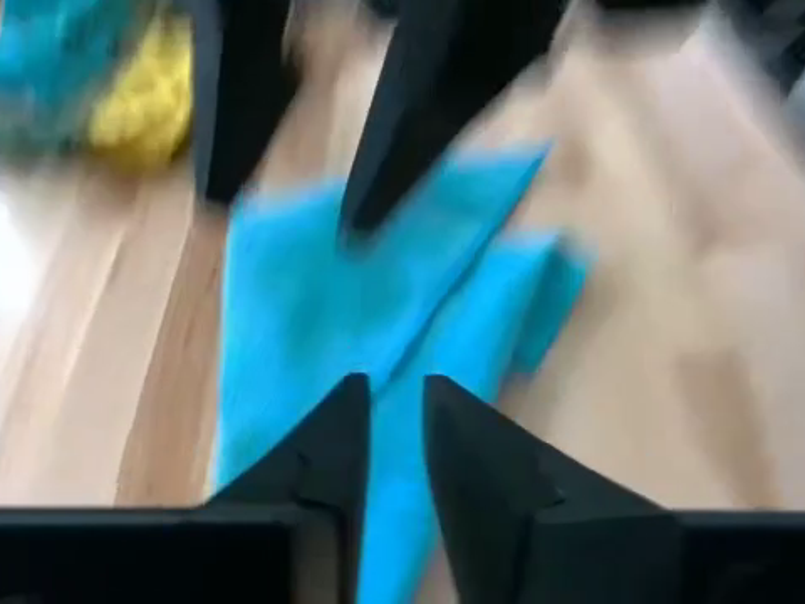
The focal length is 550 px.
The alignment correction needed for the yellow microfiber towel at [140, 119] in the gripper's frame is 16.9 cm left and 4.9 cm up.
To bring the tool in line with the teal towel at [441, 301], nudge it right.
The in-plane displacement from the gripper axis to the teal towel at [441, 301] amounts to 3.7 cm right and 4.4 cm down.
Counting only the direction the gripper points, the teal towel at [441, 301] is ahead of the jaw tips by 18.8 cm.
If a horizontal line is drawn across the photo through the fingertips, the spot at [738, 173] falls above it.
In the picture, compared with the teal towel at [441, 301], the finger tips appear lower.
